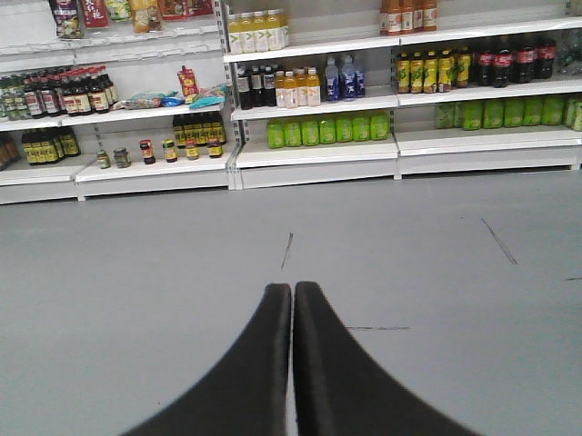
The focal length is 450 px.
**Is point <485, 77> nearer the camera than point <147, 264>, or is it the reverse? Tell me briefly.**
Closer: point <147, 264>

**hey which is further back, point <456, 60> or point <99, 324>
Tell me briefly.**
Point <456, 60>.

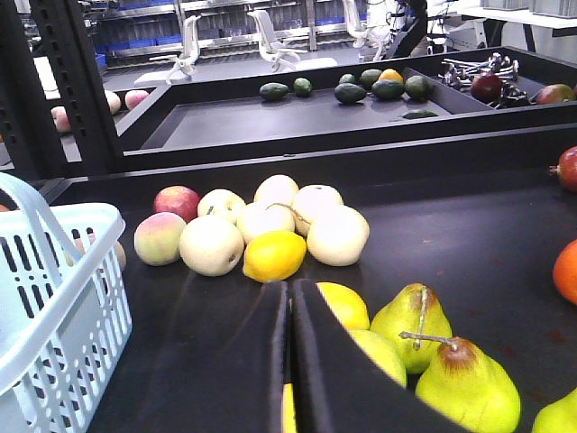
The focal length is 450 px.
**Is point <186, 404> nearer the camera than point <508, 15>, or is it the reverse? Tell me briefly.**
Closer: point <186, 404>

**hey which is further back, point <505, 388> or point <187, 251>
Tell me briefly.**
Point <187, 251>.

